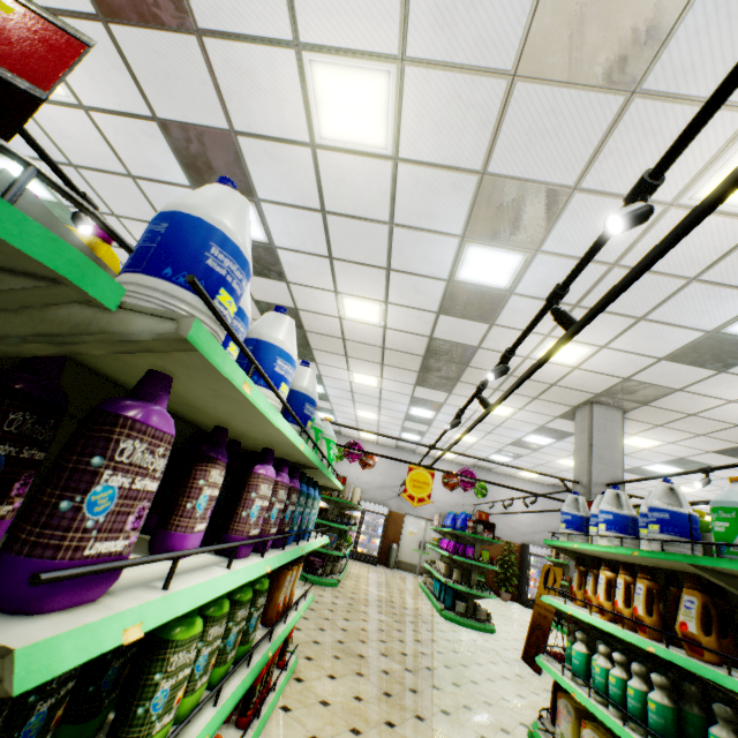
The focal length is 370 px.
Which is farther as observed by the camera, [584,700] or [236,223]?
[584,700]

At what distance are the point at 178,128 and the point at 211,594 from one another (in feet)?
15.5

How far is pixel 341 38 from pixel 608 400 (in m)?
7.66

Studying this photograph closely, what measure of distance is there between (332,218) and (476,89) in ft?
7.29

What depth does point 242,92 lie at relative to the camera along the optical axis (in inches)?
138

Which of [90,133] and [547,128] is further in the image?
[90,133]

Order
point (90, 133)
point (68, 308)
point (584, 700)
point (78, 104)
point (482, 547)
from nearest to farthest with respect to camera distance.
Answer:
point (68, 308) < point (584, 700) < point (78, 104) < point (90, 133) < point (482, 547)

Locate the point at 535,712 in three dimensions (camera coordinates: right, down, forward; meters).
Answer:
(2.05, 4.22, 4.54)

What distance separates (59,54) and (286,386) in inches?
50.0

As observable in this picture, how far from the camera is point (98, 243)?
138cm

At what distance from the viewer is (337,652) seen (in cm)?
477

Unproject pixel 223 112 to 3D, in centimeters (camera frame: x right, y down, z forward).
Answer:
(-148, -261, 375)

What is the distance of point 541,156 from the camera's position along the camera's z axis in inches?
133

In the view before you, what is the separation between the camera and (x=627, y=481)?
6.56 meters

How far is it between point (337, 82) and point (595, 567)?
527cm

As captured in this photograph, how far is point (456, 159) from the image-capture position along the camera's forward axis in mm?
3607

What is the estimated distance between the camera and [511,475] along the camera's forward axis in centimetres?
1694

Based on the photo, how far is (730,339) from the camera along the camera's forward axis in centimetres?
500

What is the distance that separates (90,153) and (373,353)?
5.63 meters

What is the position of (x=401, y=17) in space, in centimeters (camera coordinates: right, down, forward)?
(24, -257, 271)

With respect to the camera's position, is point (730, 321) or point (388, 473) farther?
point (388, 473)

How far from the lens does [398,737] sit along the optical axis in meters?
3.20

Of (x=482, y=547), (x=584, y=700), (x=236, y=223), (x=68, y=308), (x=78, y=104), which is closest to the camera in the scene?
(x=68, y=308)
